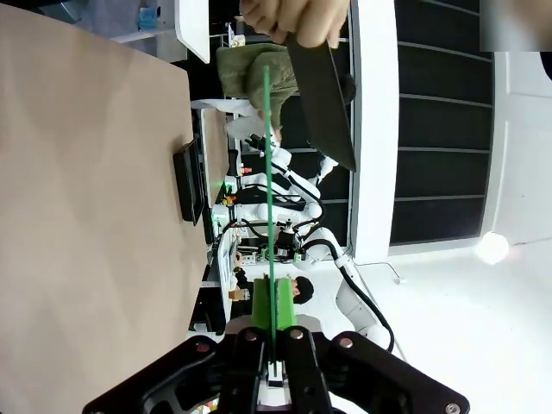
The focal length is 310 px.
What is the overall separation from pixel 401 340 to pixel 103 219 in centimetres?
397.7

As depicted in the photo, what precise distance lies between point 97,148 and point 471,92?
588.6 cm

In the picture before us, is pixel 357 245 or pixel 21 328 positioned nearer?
pixel 21 328

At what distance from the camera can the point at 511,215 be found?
445.5cm

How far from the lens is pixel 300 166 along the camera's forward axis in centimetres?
493.6

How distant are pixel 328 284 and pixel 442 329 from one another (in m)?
1.946

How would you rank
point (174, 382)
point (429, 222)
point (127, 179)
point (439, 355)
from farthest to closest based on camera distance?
point (429, 222) → point (439, 355) → point (127, 179) → point (174, 382)

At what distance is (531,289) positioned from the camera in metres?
3.801

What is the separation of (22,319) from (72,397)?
0.317 ft

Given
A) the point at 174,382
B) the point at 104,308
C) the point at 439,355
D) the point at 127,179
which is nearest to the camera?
the point at 174,382

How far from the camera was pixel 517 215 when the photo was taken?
4252 mm

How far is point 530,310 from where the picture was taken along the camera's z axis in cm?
339.4

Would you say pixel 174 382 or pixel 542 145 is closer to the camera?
pixel 174 382

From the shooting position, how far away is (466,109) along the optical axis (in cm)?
459.1

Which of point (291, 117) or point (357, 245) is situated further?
point (357, 245)

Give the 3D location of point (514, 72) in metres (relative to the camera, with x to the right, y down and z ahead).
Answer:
(4.077, -2.386, 3.817)

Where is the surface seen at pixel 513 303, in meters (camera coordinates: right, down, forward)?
(3.642, 1.398, 3.650)

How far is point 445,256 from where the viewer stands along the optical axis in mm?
5160

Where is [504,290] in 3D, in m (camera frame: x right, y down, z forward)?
(3.692, 1.267, 3.987)

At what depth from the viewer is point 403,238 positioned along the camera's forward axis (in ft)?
17.945

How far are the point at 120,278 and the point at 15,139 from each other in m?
0.237

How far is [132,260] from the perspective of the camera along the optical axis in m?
0.410

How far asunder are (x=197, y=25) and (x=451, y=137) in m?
5.153
